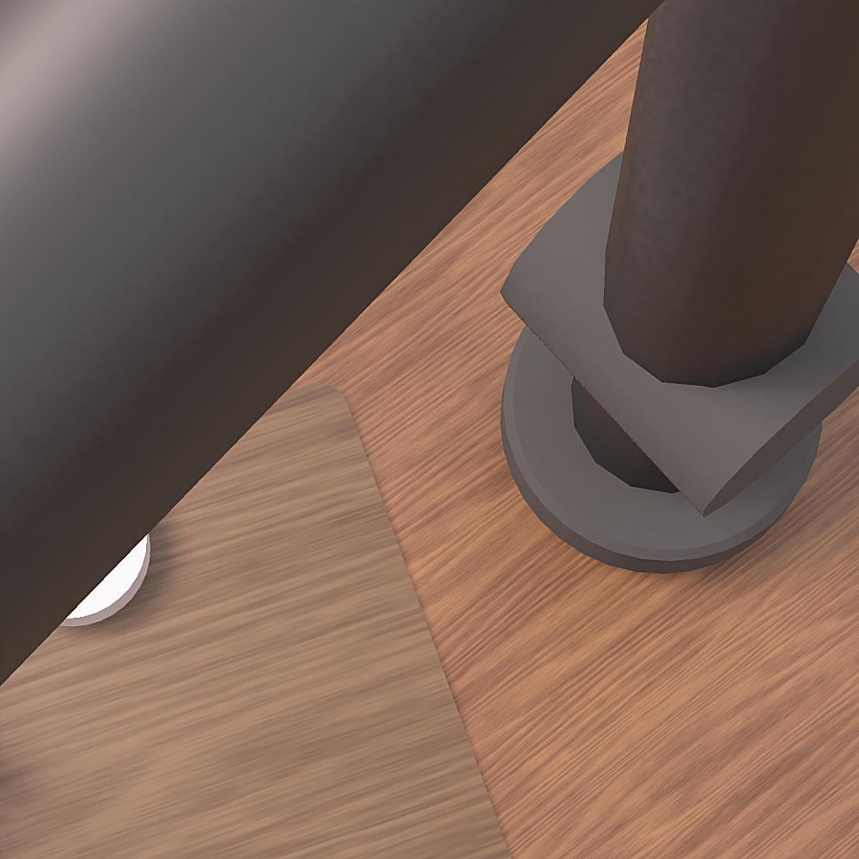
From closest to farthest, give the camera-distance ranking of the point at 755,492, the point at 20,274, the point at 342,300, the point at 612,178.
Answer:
1. the point at 20,274
2. the point at 342,300
3. the point at 612,178
4. the point at 755,492

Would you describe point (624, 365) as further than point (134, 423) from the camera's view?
Yes

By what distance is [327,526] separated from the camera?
3.527 feet

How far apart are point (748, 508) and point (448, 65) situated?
28.65 inches

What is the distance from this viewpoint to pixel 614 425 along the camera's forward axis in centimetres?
98.8

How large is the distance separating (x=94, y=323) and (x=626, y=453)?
2.247 feet

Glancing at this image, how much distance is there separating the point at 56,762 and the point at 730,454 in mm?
345

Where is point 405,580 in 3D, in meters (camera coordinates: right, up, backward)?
(-0.011, -0.068, -1.069)

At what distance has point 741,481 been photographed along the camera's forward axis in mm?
935

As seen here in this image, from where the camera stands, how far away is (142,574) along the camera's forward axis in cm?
105.8

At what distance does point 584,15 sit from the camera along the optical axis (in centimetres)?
34.5

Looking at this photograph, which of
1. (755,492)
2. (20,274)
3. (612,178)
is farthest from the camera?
(755,492)

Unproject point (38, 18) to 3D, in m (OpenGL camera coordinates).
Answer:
(-0.056, 0.058, -0.337)

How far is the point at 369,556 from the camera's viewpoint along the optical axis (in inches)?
42.21

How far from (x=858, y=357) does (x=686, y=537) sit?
0.184m

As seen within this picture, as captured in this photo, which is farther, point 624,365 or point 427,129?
point 624,365

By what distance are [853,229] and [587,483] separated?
0.328 m

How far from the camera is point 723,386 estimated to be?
885mm

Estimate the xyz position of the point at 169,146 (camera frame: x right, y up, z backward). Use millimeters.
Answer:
(-36, 40, -334)

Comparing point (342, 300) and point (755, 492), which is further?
point (755, 492)

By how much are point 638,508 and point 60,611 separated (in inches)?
27.15

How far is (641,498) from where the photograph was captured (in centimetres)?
104.8

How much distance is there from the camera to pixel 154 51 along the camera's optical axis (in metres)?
0.332
